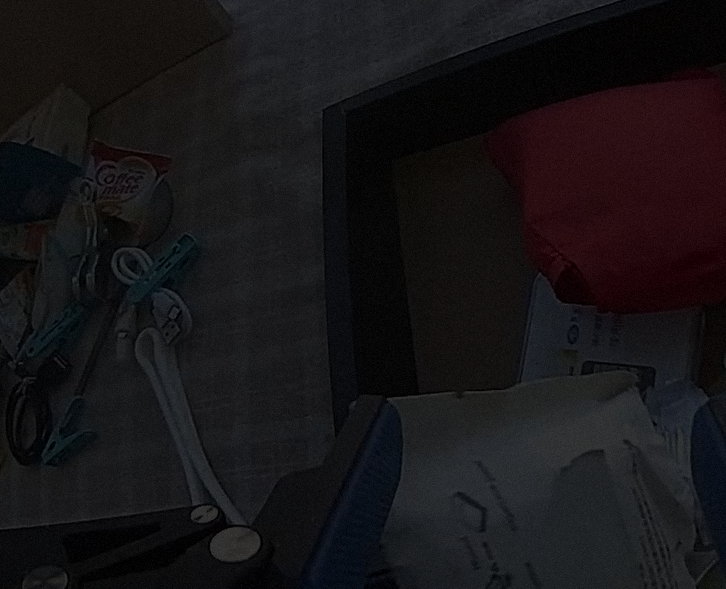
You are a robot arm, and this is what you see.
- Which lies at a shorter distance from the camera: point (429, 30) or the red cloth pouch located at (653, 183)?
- The closer one is the red cloth pouch located at (653, 183).
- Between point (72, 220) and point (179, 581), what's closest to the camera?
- point (179, 581)
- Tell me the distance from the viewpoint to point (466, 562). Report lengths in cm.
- Close to 11.8 cm.
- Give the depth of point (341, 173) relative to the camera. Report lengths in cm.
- Depth: 30.7 cm.
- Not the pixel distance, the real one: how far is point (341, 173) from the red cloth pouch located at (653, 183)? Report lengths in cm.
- Somewhere around 14.2 cm.
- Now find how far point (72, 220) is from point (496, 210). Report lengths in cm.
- Around 30.5 cm.
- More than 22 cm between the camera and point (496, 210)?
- yes
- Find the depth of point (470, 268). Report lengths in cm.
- It's roughly 30.9 cm from the lens.
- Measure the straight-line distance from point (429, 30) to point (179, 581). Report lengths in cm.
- My estimate is 35.2 cm.
